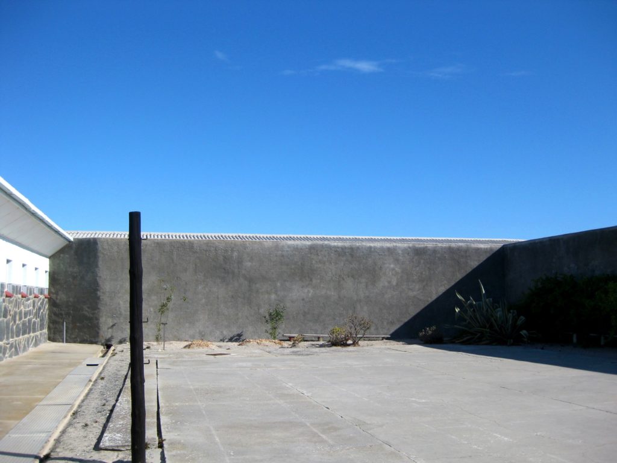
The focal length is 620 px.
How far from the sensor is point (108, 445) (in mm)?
5969

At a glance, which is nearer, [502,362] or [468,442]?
[468,442]

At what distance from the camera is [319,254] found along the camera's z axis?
744 inches

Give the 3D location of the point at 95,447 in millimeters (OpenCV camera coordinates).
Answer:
(-2066, 2095, 5980)

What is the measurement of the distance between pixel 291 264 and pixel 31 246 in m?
7.36

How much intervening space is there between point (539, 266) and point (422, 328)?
401 centimetres

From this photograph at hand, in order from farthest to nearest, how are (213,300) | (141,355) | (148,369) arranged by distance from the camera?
1. (213,300)
2. (148,369)
3. (141,355)

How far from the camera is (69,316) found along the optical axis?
17.0 meters

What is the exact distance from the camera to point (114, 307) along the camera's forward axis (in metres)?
17.2

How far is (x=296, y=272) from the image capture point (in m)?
18.7

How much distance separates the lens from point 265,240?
738 inches

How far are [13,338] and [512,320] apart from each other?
12.5 metres

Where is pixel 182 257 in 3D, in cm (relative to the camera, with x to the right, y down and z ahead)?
(-366, 76, 1789)

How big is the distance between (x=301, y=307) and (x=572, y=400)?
36.1 ft

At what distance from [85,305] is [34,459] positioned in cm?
1231

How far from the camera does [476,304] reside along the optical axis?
1819 centimetres

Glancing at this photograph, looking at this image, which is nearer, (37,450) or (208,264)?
(37,450)

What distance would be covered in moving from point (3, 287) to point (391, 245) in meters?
11.4

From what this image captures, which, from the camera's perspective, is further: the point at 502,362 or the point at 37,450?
the point at 502,362

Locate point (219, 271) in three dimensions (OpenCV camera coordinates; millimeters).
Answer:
(-2624, 1175, 18078)

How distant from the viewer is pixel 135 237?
538 cm

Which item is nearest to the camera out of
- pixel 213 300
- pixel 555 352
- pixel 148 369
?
pixel 148 369

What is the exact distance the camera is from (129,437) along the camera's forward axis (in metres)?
6.27
